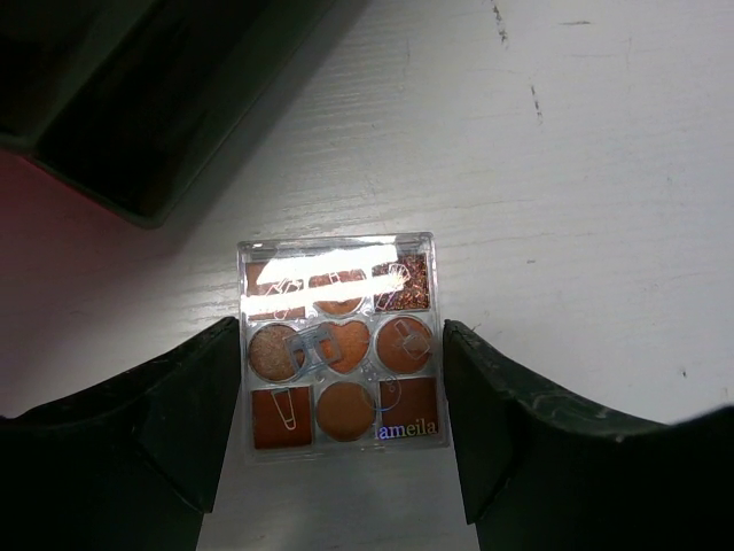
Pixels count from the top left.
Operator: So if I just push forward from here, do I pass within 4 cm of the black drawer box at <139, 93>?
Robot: no
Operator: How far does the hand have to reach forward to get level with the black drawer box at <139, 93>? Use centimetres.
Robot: 0.8 cm in the pointing direction.
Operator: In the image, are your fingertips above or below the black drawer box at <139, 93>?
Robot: The fingertips appear below the black drawer box at <139, 93> in the image.
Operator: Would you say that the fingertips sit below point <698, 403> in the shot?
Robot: No.
